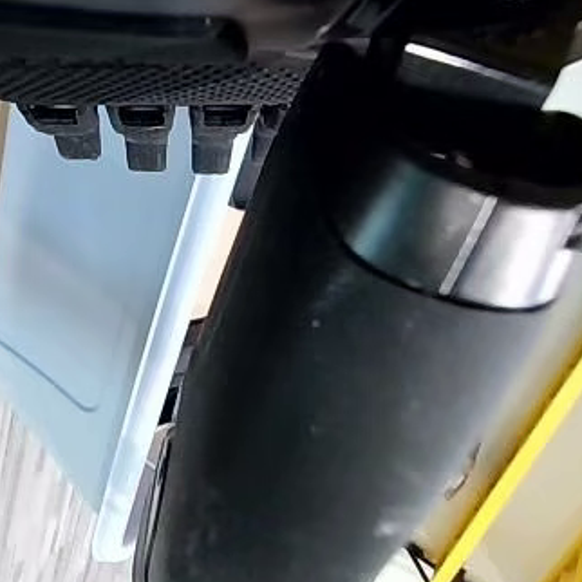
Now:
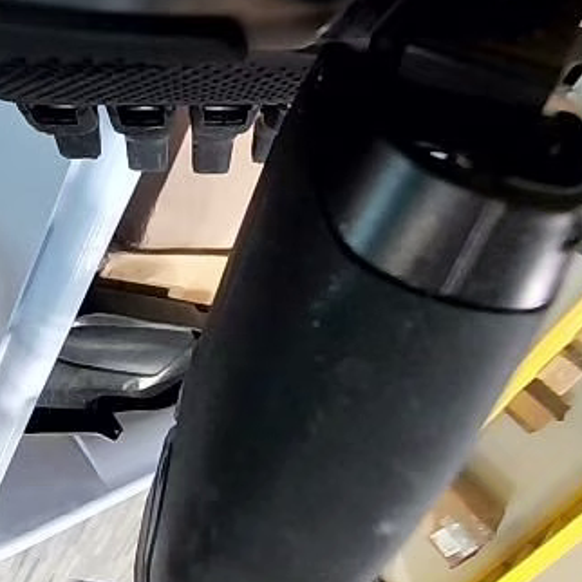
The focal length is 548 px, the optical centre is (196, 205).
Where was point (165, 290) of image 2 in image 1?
hidden
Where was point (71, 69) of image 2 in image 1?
on the gripper
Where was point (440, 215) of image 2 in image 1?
on the gripper
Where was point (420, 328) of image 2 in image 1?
on the gripper
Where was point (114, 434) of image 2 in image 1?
hidden
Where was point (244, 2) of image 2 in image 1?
on the gripper
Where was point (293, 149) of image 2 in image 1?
on the gripper
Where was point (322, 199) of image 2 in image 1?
on the gripper
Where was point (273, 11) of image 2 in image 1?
on the gripper
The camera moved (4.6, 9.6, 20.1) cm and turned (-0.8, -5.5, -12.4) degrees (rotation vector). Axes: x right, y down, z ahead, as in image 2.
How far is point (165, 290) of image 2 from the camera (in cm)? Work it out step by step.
Same point in image 1: hidden, so can't triangulate
Depth by eye ≈ 43.8 cm
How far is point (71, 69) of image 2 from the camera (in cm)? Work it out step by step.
Same point in image 1: it moves with the camera, so can't triangulate
Depth by eye ≈ 8.8 cm
